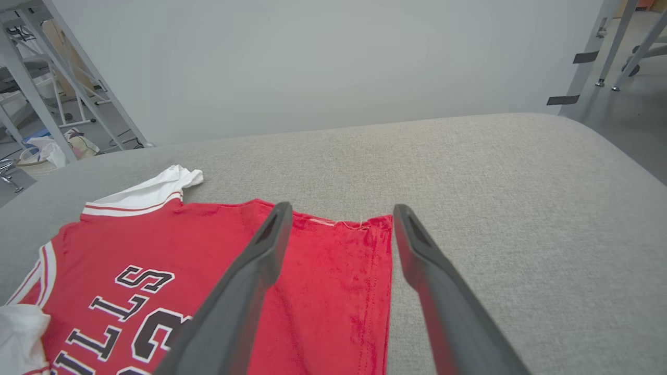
Measured in 3D, the distance from the spot at pixel (407, 27) to the garment at (208, 245) is 0.539 m.
The depth of the spot at pixel (407, 82) is 0.593 m.
Between the garment at (208, 245) and the spot at pixel (551, 108), the one closer to the camera is the garment at (208, 245).
Relative to the camera, the spot at pixel (137, 283) sits at a depth of 0.256 m.
The spot at pixel (551, 108) lies at a distance from the spot at pixel (166, 112) of about 1.019 m.
Relative to the camera, the spot at pixel (407, 27) sits at a depth of 0.516 m.
The distance from the camera to the spot at pixel (426, 166) is 0.329 m.
